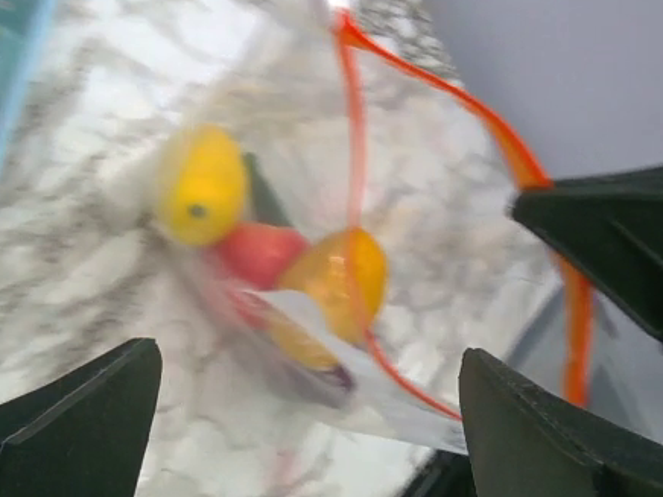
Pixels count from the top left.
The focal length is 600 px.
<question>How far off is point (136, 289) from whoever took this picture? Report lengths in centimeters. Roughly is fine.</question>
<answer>Approximately 40 cm.</answer>
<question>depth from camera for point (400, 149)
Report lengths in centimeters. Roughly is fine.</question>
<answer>Somewhere near 58 cm.</answer>
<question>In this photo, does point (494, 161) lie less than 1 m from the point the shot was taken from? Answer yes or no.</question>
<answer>Yes</answer>
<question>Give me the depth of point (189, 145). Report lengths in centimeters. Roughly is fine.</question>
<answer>Estimated at 36 cm.</answer>
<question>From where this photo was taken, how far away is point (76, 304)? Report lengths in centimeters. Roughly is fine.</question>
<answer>37 cm from the camera.</answer>
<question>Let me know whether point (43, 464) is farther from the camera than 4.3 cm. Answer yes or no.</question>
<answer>Yes</answer>
